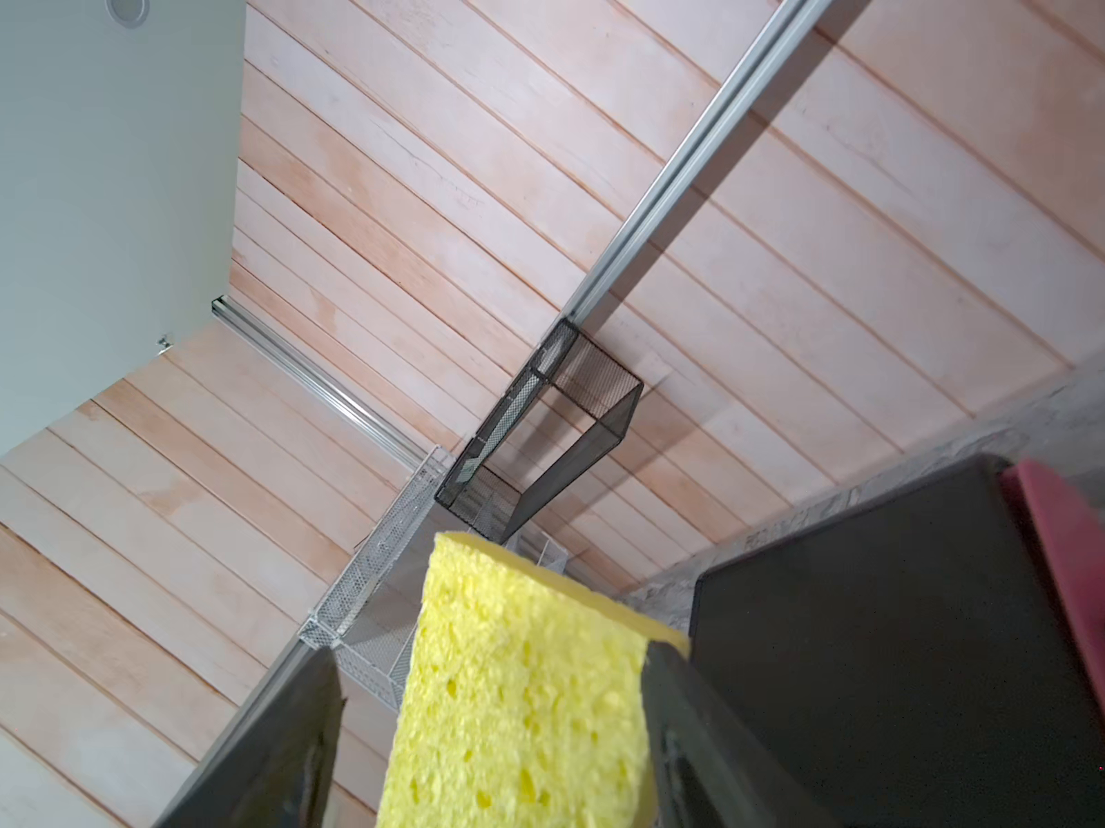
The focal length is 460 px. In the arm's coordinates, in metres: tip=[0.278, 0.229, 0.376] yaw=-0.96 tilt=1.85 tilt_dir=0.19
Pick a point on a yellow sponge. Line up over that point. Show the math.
Yellow sponge: at (521, 682)
Going straight down, the gripper lands at: (604, 755)
Offset right in the picture: about -0.007 m
Offset up in the picture: about 0.021 m
Picture right, in the arm's axes = (cos(yaw), sin(yaw)) = (cos(-0.96), sin(-0.96)) = (0.574, -0.819)
Picture up, in the arm's axes = (-sin(yaw), cos(yaw)) = (0.819, 0.574)
Move = offset right * picture right + offset up * picture up = -0.007 * (0.574, -0.819) + 0.021 * (0.819, 0.574) = (0.013, 0.018) m
Target = tip + move = (0.278, 0.229) + (0.013, 0.018) = (0.291, 0.247) m
Length of the move = sqrt(0.013^2 + 0.018^2) = 0.022 m
Lined up before moving (within 0.02 m)? 0.022 >= 0.02, so no
